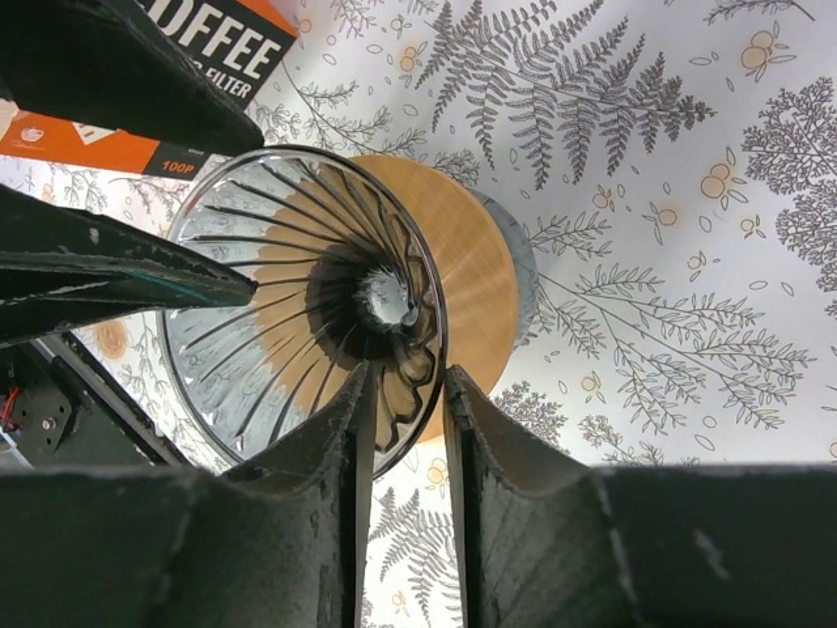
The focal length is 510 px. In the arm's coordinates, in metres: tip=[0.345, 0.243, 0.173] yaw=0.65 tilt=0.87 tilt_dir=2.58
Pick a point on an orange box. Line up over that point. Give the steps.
Orange box: pixel (237, 39)
Where the gripper would land: (459, 352)
Offset right in the image ~ -0.157 m
Offset up in the image ~ 0.168 m
Image right, in the arm's axes = (cos(yaw), sin(yaw)) = (cos(0.65), sin(0.65)) = (0.796, 0.605)
Image up, in the arm's axes = (-sin(yaw), cos(yaw)) = (-0.605, 0.796)
Move = offset right * image right + offset up * image up = -0.157 * (0.796, 0.605) + 0.168 * (-0.605, 0.796) = (-0.227, 0.039) m
Target = tip + move = (0.345, 0.243) + (-0.227, 0.039) = (0.118, 0.282) m
Distance to move = sqrt((-0.227)**2 + 0.039**2) = 0.230 m
Lined up to begin with (within 0.02 m)? 0.230 >= 0.02, so no
